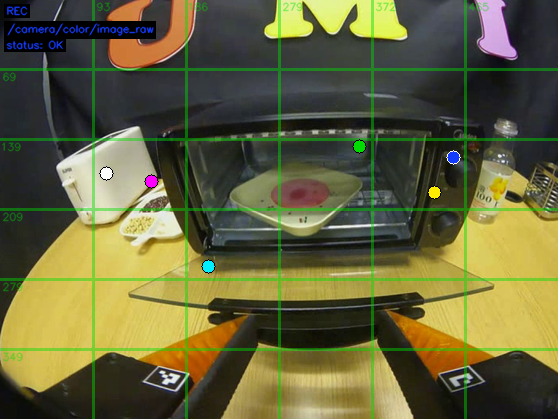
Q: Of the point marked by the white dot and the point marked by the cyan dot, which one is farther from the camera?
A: The point marked by the white dot, I'd say.
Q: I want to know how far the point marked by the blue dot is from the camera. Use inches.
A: Roughly 7.7 inches.
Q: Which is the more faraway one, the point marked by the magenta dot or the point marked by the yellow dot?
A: I think the point marked by the magenta dot.
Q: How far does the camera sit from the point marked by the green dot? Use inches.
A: Close to 16.5 inches.
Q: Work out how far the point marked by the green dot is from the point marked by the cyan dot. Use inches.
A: Just about 12.9 inches.
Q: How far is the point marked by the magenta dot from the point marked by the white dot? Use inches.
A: About 5.9 inches.
